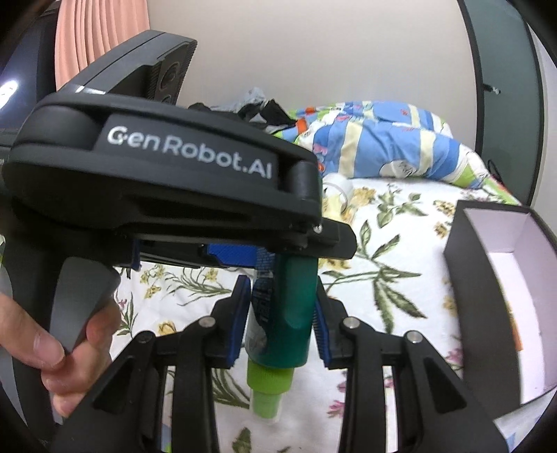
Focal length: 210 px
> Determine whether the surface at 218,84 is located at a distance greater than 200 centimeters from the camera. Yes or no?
No.
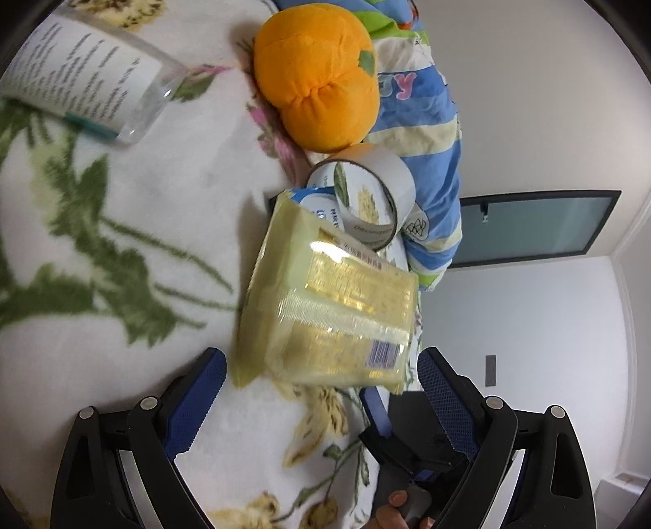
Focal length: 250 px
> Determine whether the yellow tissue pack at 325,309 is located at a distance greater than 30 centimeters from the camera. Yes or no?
No.
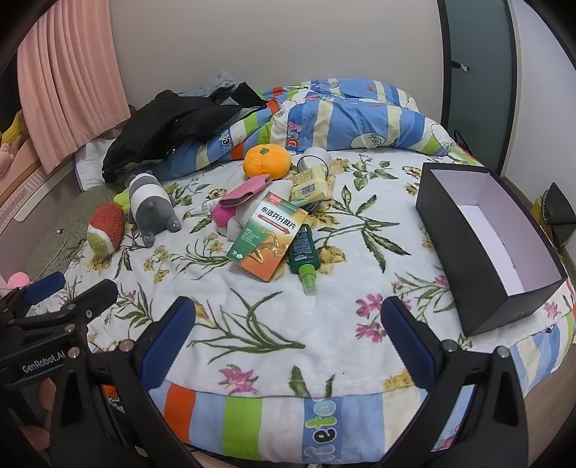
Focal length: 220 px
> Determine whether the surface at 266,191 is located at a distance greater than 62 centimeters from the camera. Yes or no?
No.
